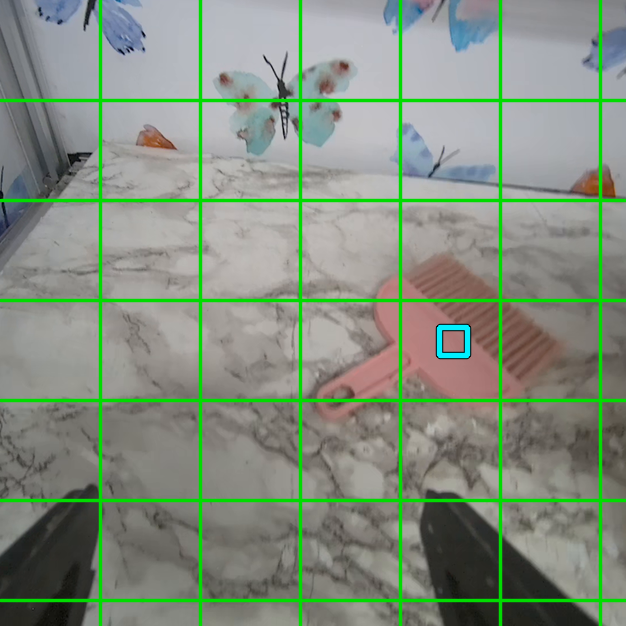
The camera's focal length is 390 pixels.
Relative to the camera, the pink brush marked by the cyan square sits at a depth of 29 centimetres.
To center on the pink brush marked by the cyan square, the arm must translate right.
